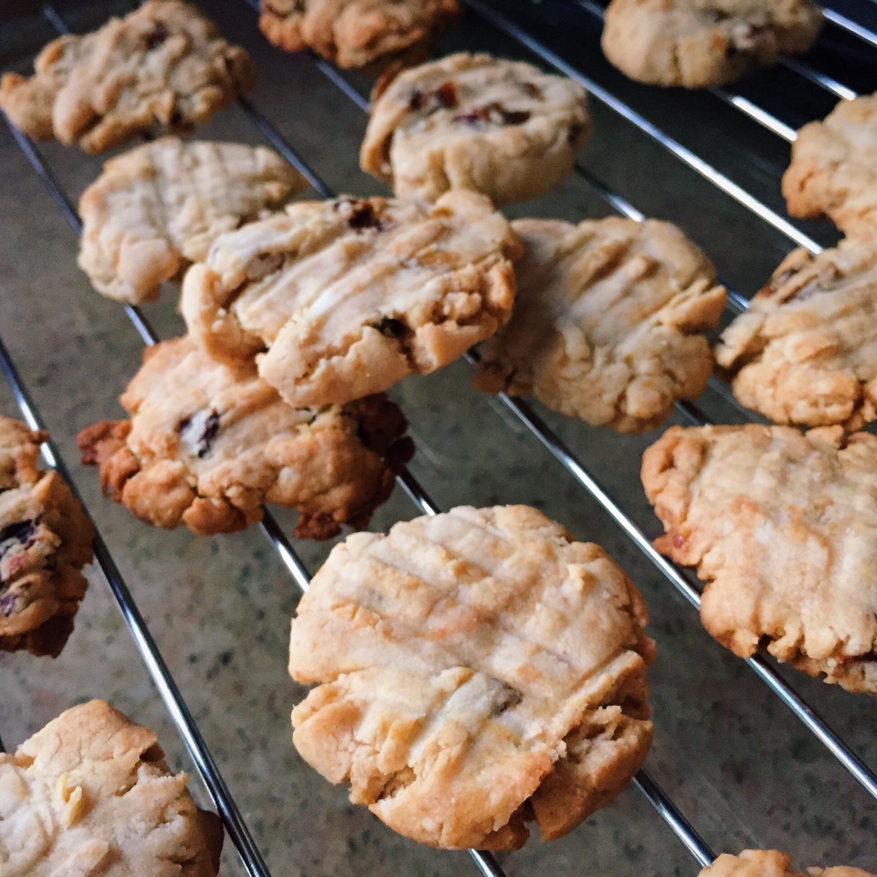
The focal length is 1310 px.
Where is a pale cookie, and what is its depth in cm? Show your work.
Position in the image: (474, 676)
Edge pixels: (292, 639), (647, 713)
Span in pixels = √((647 - 292)² + (713 - 639)²) = 363 px
Physical span ≈ 6.2 cm
Depth = focal length × physical span / span in pixels = 1310 × 6.2 / 363 = 22.4 cm
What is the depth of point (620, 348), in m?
0.261
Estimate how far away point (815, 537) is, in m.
0.232
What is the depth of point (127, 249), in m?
0.290
